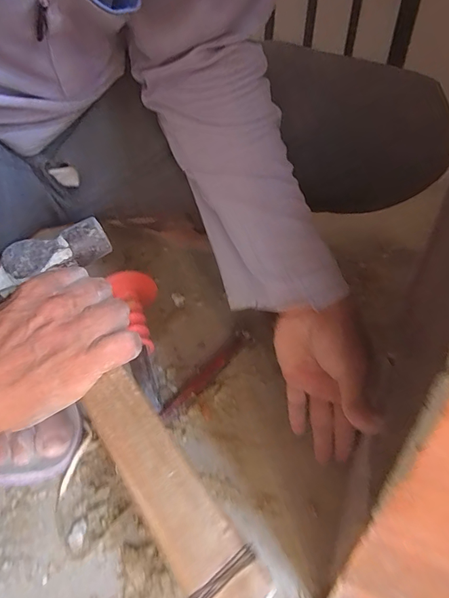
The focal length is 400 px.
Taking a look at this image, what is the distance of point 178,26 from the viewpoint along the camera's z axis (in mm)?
260

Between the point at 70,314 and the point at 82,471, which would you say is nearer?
the point at 70,314

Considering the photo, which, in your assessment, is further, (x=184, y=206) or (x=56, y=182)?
(x=184, y=206)

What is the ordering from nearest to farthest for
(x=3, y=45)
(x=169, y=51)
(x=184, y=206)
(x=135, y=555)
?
(x=3, y=45) → (x=169, y=51) → (x=135, y=555) → (x=184, y=206)

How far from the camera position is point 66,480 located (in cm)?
34.6

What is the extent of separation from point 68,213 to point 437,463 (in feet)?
1.206

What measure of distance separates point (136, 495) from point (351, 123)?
1.249 ft

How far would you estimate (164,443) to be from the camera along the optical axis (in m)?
0.243

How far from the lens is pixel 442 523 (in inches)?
6.83

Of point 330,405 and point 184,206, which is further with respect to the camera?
point 184,206

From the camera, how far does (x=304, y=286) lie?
0.303 meters

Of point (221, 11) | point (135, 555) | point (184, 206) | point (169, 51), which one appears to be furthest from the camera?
point (184, 206)

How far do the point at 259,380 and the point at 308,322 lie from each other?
16.2 centimetres

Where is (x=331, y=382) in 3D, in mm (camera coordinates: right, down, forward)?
(91, 71, 341)

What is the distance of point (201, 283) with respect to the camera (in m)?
0.582

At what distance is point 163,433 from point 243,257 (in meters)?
0.156

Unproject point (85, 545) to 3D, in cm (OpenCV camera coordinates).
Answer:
(-10.8, 19.1, 31.6)

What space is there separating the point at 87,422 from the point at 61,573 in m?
0.123

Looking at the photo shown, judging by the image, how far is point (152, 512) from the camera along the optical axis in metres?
0.222

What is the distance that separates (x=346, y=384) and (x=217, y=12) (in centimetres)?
27.0

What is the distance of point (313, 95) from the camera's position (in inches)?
15.97

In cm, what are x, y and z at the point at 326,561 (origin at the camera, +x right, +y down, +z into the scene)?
(7.7, 19.7, 30.5)

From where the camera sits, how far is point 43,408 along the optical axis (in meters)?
0.252
